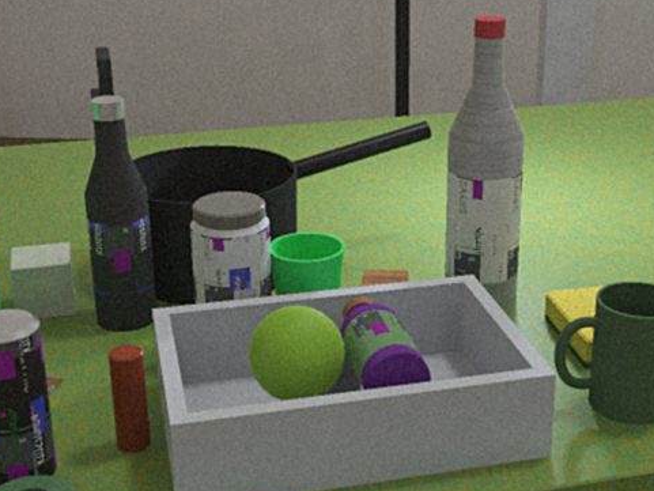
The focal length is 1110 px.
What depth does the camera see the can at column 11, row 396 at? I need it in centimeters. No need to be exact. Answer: around 84 cm
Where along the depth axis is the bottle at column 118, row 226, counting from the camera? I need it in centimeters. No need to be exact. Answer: around 108 cm
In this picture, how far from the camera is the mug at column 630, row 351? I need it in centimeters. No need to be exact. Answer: around 91 cm
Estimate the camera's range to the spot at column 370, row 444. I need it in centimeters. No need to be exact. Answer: around 86 cm
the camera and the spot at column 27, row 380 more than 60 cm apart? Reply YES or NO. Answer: YES
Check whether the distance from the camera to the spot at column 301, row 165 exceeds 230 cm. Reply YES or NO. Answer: NO
